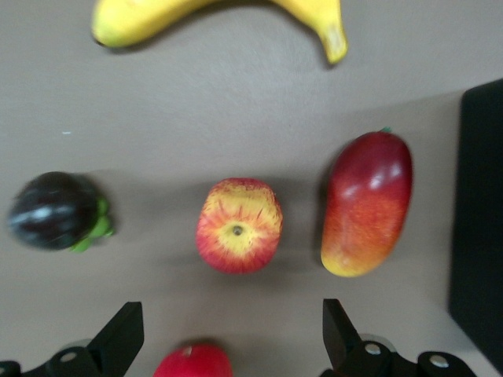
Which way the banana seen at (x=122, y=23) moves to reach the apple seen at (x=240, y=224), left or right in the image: right.
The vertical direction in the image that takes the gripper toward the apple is up.
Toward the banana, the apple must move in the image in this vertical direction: up.
